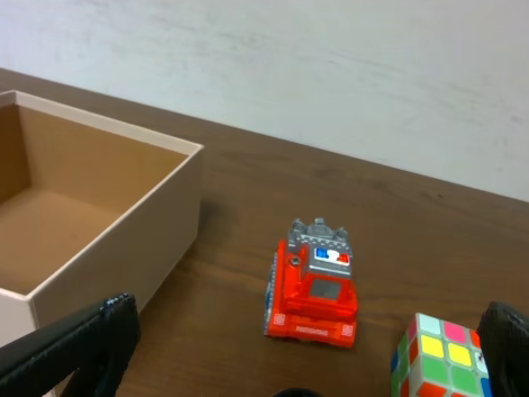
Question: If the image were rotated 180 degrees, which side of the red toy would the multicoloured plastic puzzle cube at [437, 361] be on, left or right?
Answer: Left.

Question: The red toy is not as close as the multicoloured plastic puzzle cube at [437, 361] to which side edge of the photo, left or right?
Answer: Right.

